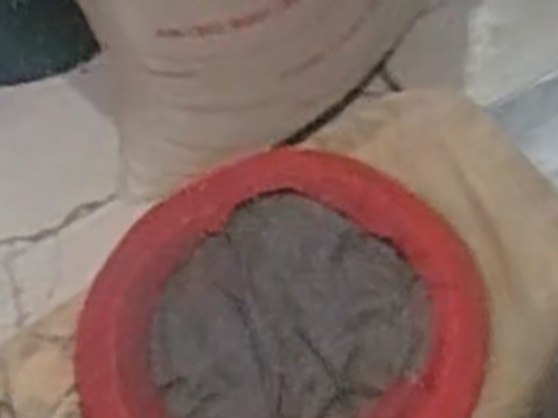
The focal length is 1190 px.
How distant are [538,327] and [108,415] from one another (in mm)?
191

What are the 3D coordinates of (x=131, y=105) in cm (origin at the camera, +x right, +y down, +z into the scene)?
(-17.1, -12.1, 146.0)

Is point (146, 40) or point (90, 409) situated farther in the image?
point (146, 40)

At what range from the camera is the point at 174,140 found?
145.8 cm

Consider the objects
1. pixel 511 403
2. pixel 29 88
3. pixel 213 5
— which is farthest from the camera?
pixel 29 88

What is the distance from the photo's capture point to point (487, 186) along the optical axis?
540mm

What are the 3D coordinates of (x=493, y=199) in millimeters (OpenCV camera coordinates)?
(97, -4, 538)

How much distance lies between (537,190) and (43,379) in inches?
9.23

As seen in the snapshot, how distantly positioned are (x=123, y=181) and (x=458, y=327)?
3.558 feet

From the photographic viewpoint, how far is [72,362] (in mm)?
537

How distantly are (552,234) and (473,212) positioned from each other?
38 mm

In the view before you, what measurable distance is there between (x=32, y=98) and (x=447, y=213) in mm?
1152

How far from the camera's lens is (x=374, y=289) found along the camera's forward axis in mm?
532

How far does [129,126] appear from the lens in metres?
1.497

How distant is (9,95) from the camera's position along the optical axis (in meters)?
1.631

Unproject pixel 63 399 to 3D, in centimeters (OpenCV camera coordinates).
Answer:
(-9.2, 8.2, 53.1)

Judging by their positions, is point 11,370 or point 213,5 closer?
point 11,370

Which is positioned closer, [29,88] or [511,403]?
[511,403]

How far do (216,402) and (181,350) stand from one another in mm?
28

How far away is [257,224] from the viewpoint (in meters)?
0.545

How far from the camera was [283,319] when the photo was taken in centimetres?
52.8

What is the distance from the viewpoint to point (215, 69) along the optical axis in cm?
129.8

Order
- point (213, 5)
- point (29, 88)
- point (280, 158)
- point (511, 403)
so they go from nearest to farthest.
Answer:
point (511, 403) < point (280, 158) < point (213, 5) < point (29, 88)
